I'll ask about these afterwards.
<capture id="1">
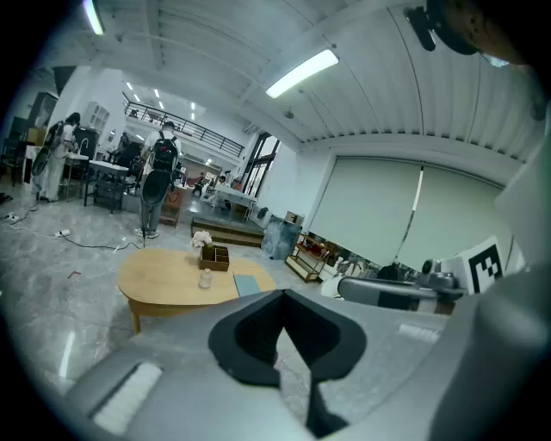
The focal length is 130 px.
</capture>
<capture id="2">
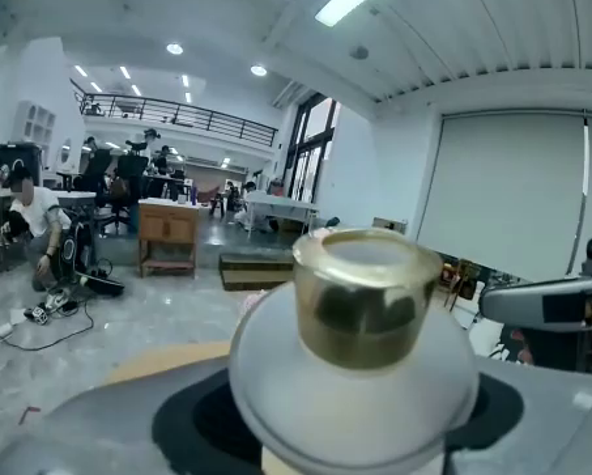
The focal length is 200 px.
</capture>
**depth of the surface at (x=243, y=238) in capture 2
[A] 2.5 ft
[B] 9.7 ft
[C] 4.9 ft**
B

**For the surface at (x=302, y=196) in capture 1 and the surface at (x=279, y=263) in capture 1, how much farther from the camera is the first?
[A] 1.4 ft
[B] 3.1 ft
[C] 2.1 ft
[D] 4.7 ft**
A

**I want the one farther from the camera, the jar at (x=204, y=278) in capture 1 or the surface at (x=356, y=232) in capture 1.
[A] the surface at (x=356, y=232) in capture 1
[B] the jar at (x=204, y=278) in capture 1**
A

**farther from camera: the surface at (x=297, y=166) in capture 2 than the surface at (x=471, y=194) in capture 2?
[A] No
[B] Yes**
B

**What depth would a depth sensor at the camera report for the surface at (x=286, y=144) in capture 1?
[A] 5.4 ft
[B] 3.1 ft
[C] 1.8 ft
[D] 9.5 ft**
D

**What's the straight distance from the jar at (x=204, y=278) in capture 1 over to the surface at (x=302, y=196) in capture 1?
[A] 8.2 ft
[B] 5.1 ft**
A

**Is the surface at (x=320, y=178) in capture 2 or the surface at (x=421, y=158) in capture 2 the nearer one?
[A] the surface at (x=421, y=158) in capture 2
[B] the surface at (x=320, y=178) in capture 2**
A

